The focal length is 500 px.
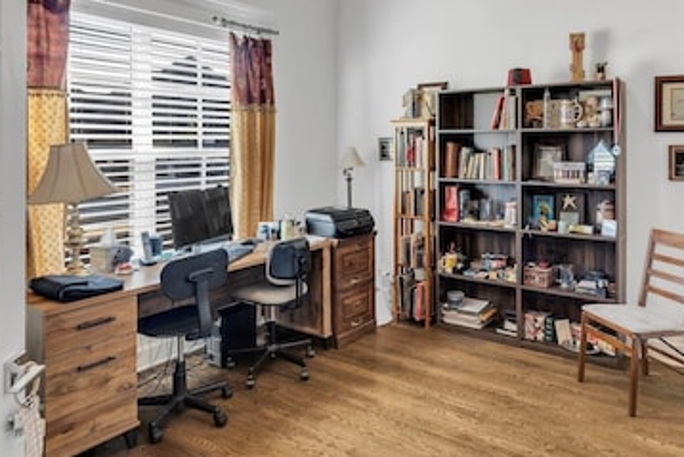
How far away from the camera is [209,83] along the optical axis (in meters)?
3.60

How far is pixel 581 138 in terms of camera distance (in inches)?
131

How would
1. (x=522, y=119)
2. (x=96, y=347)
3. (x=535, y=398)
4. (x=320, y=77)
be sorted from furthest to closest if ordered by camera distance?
1. (x=320, y=77)
2. (x=522, y=119)
3. (x=535, y=398)
4. (x=96, y=347)

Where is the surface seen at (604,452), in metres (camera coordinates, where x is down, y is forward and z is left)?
(1.00, 2.34, -1.20)

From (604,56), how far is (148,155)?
312 cm

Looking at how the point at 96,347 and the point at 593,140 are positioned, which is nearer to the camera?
the point at 96,347

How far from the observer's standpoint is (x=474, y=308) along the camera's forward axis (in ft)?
12.4

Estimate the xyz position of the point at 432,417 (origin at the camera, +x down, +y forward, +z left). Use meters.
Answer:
(0.96, 2.68, -0.48)

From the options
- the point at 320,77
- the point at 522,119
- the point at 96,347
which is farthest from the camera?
the point at 320,77

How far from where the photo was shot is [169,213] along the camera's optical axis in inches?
127

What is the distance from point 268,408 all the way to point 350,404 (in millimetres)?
443

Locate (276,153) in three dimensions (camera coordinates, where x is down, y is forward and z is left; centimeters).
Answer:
(-61, 398, 51)

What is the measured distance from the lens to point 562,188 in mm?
3470

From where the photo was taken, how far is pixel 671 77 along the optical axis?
2.91 m

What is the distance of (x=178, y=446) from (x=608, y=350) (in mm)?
2566

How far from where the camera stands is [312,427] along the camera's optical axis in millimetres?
2642

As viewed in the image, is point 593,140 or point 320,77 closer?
point 593,140

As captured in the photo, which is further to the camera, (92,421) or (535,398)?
(535,398)

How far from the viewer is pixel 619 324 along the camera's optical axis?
2.69 m

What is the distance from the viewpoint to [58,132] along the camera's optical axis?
267 centimetres

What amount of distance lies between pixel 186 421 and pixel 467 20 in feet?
10.9

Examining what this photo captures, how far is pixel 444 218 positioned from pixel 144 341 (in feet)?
7.45

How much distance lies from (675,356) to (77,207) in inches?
140
